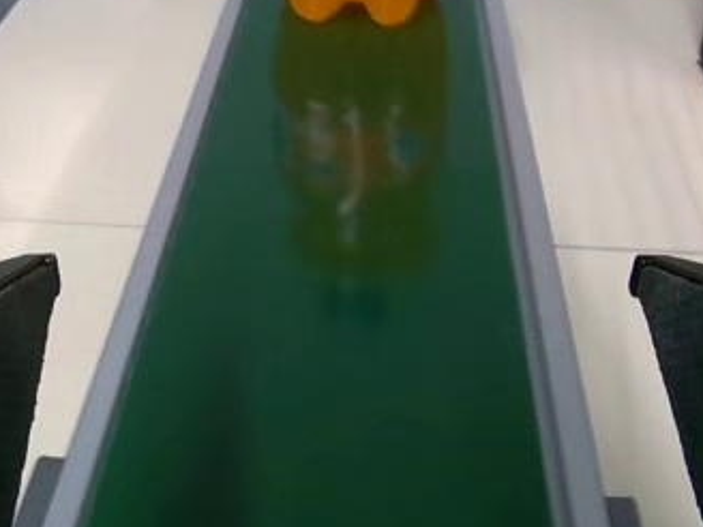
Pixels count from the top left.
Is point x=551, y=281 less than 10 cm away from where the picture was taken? Nope.
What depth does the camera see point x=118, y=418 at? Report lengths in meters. 0.165 m.
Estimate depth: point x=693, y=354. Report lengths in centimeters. 9.4 cm.
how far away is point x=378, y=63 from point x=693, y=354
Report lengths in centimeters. 19.2 cm.
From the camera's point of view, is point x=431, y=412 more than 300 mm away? Nope.
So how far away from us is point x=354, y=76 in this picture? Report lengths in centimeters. 26.2 cm.
